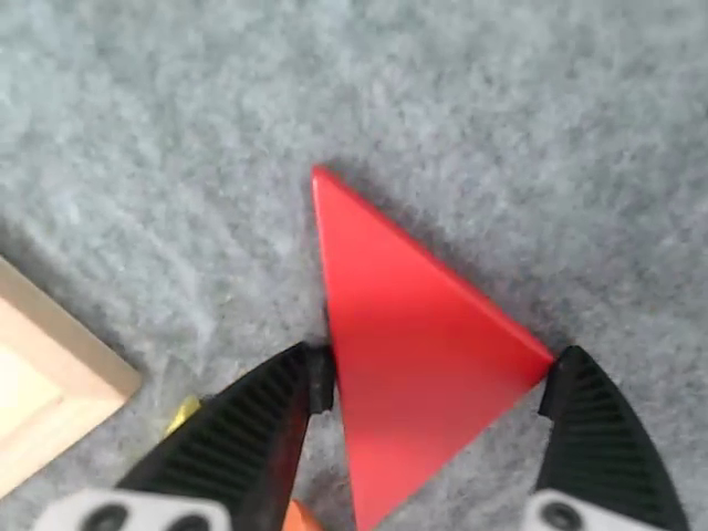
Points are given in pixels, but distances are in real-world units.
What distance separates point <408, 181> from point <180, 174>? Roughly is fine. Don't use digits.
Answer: Two inches
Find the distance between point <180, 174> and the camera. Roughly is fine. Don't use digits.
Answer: Four inches
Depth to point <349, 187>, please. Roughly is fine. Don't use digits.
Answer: Four inches
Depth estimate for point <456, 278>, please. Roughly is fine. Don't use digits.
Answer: Four inches
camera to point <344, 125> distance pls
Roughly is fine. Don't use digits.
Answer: Four inches
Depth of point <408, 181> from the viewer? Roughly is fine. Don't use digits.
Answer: Four inches
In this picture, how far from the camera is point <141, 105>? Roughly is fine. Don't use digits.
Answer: Four inches
